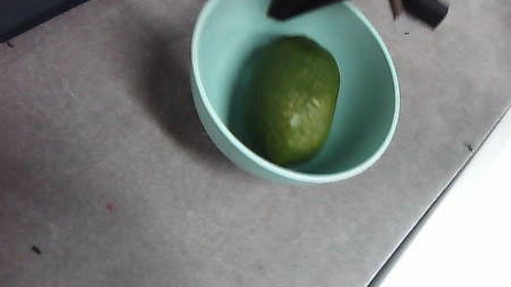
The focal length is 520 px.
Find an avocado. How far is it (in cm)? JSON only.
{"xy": [294, 99], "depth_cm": 30.7}
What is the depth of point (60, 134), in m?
0.297
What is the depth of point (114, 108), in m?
0.315
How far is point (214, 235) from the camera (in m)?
0.317
